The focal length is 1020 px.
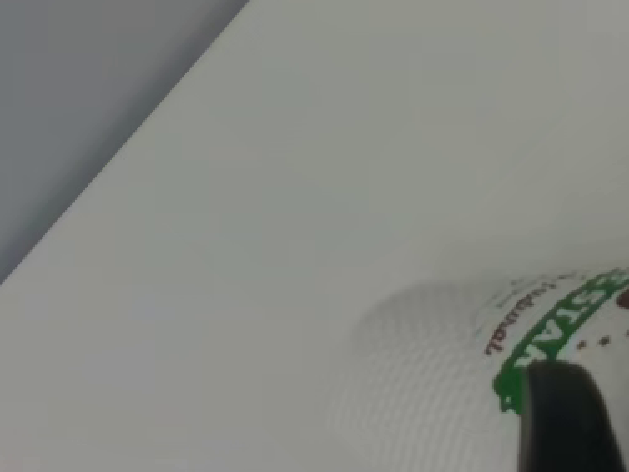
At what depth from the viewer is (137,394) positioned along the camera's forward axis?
0.36 meters

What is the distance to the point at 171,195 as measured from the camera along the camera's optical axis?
1.199 ft

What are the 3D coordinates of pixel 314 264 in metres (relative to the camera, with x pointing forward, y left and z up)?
(0.307, 0.000, -0.009)

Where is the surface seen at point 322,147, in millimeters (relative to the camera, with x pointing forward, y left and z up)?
(313, -3, 27)

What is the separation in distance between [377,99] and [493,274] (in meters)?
0.07

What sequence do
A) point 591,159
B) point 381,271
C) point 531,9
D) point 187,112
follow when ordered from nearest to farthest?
point 591,159 → point 531,9 → point 381,271 → point 187,112

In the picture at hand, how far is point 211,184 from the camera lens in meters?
0.35

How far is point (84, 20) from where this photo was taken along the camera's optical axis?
37.2cm

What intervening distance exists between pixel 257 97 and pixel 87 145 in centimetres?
10.8

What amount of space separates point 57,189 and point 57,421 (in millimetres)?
98

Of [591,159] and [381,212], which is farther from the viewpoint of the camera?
[381,212]

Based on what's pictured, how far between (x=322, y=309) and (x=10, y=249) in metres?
0.20

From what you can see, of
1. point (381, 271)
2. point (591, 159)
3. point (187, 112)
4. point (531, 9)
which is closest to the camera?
point (591, 159)

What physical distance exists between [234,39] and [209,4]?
3.7 centimetres

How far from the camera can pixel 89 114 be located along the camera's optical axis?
408 mm

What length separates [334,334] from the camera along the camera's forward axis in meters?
0.29

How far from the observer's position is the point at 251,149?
33.8cm

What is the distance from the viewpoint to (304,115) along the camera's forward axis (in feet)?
1.06

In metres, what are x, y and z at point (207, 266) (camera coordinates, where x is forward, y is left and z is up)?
(0.343, 0.035, -0.010)

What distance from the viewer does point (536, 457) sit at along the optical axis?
0.10m

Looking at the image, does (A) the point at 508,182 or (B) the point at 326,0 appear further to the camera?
(B) the point at 326,0

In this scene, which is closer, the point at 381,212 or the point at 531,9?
the point at 531,9

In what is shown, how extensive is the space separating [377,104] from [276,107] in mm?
45
